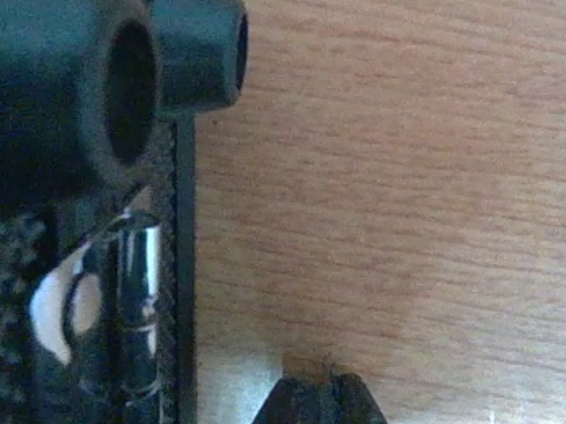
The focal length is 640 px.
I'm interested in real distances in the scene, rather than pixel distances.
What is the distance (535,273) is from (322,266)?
0.03m

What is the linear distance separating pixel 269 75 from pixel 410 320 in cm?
4.0

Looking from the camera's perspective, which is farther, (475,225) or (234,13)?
(475,225)

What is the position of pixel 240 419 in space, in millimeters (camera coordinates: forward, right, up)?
(101, -7, -32)

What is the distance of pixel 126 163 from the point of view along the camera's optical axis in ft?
0.12

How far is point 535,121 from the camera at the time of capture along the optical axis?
0.261 feet

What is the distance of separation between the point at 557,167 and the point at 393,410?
0.04 meters

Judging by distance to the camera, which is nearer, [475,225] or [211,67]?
[211,67]

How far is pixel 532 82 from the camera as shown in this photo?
7.8cm

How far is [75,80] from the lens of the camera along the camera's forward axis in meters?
0.03

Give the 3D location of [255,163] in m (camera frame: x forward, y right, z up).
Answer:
(0.086, -0.004, 0.007)

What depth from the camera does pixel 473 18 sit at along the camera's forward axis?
76 millimetres

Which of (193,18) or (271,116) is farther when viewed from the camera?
(271,116)

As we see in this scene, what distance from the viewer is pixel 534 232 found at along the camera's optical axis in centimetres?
8.5

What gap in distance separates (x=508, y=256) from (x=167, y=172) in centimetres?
4.7

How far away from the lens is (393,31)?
3.07 inches

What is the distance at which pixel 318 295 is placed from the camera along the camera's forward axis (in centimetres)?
9.2

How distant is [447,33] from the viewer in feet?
0.25

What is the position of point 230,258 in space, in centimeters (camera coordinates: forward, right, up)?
(9.2, -0.7, -0.7)
